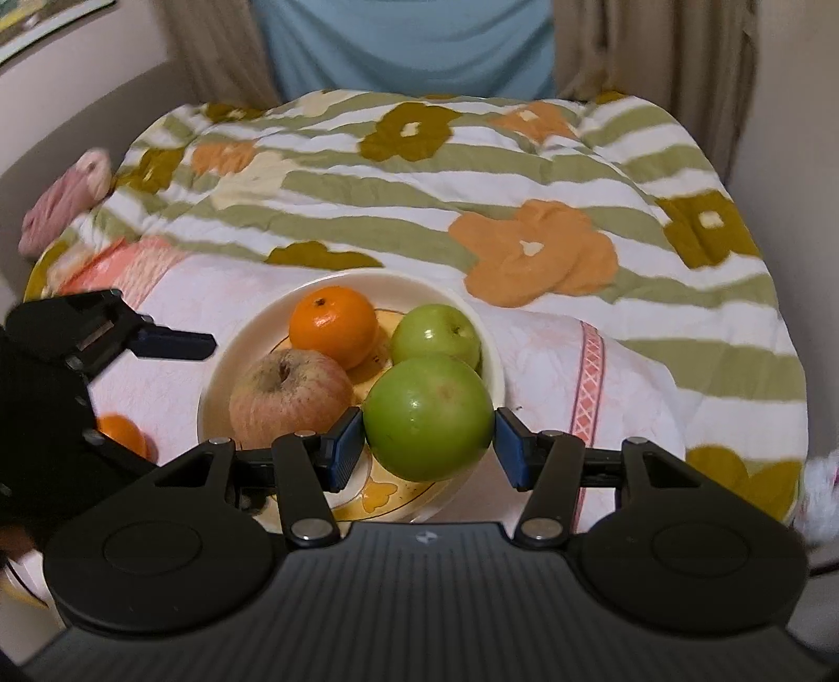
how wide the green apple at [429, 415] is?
Just about 45 millimetres.
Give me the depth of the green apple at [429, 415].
Close to 122 millimetres.
